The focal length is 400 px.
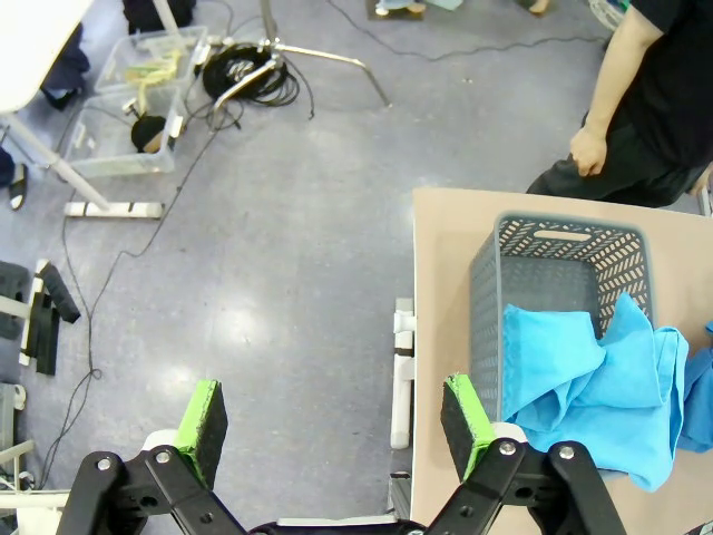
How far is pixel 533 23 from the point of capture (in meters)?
1.837

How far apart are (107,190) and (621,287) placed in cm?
181.3

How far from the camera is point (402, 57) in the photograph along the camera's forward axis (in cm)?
170.2

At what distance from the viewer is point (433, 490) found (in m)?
0.456

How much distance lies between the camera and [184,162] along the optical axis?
153.2 centimetres

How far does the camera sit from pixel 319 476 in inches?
48.45

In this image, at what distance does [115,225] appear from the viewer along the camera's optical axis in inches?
57.33

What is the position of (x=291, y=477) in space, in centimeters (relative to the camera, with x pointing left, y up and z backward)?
(22.4, -70.1, -122.6)

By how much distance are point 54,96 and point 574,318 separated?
7.680ft

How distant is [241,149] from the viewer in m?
1.548

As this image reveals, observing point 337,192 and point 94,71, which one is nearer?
point 337,192

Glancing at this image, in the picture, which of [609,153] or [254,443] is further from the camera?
[254,443]

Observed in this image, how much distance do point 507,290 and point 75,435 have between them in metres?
1.620

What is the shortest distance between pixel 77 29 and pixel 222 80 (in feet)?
2.811

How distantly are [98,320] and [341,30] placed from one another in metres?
1.707

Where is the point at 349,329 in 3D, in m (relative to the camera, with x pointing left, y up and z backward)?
(0.030, -0.205, -1.368)

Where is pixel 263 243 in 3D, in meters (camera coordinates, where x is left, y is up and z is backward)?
(0.344, 0.093, -1.443)

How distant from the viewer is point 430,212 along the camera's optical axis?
1.812ft

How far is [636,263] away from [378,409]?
3.380 ft

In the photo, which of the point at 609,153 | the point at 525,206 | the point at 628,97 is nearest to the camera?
the point at 525,206

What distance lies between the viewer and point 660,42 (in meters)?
0.490

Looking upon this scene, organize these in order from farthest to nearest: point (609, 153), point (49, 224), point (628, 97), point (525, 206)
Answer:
point (49, 224), point (609, 153), point (628, 97), point (525, 206)

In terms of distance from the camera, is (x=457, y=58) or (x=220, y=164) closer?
(x=220, y=164)
